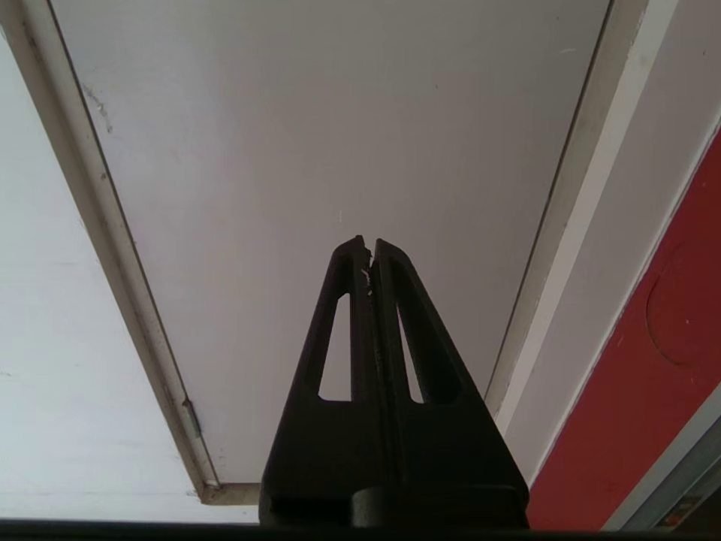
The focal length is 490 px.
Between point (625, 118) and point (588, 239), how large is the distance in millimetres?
143

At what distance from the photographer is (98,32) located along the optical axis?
441 mm

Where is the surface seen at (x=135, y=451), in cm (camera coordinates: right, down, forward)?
(-41.2, 33.2, 86.8)

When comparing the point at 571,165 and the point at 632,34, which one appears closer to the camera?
the point at 632,34

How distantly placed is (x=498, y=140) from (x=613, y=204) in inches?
5.83

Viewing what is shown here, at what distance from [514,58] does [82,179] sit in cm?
47.0

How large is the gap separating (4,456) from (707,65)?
3.892ft

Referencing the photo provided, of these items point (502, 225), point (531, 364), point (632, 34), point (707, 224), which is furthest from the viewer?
point (531, 364)

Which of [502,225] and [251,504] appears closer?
[502,225]

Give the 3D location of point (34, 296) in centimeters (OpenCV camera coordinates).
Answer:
(-42.6, 3.4, 61.1)

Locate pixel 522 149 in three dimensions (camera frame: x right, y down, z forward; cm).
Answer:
(17.6, -13.2, 55.1)

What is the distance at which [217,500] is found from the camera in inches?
39.80

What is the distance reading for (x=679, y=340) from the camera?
1.852ft

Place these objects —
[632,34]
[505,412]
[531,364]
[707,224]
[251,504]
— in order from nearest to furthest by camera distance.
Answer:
[632,34] < [707,224] < [531,364] < [505,412] < [251,504]

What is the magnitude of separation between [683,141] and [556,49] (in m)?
0.162

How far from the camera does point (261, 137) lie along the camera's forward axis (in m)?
0.519

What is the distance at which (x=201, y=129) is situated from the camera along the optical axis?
0.508 m

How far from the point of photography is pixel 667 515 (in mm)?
656

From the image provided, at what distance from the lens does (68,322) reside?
0.645 m

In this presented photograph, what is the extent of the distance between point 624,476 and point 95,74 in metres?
0.790

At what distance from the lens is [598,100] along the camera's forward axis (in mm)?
520

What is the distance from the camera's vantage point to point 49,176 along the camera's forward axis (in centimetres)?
50.1

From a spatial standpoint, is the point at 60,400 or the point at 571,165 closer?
the point at 571,165
